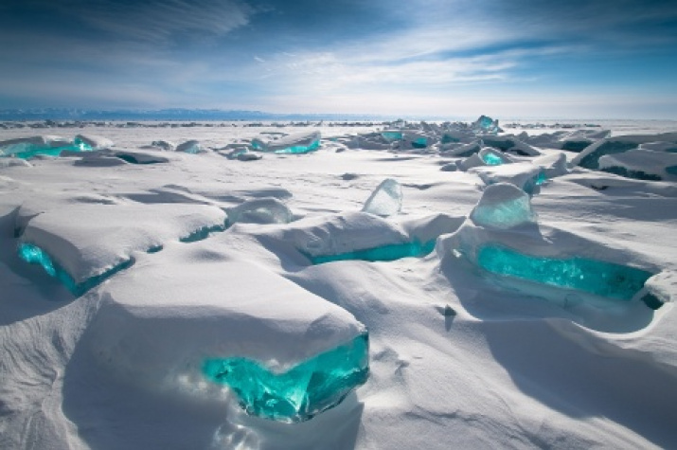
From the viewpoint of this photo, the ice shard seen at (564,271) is 7.4 feet away.
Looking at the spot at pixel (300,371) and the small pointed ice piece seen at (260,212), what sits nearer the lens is the spot at pixel (300,371).
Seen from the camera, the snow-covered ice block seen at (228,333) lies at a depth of 4.8 feet.
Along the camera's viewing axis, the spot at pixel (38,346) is 5.3 feet out.
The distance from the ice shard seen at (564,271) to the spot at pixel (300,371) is 5.1 feet.
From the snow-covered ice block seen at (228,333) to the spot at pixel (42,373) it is 2.2 feet.
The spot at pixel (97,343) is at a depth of 5.1 feet.
